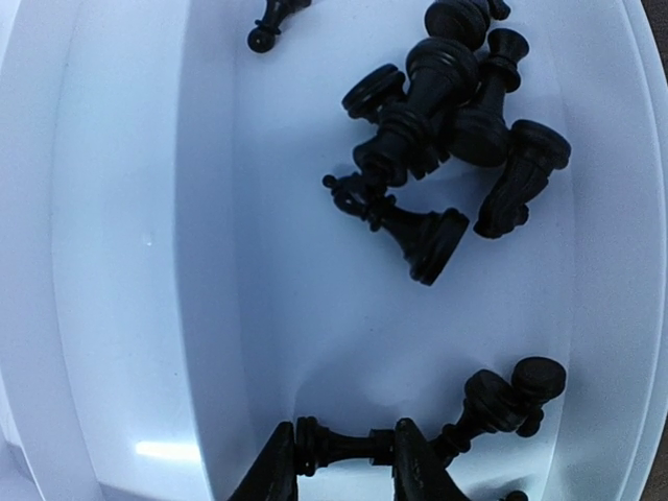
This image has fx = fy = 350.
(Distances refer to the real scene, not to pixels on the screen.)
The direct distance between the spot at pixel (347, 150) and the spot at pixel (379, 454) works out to 3.3 inches.
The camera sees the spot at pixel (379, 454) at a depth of 3.5 inches.
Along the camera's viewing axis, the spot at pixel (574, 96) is 3.1 inches out.
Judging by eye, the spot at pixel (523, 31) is 3.4 inches from the camera.
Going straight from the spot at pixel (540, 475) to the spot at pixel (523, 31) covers 5.7 inches.
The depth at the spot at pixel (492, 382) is 3.2 inches.
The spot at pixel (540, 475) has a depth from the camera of 3.5 inches.
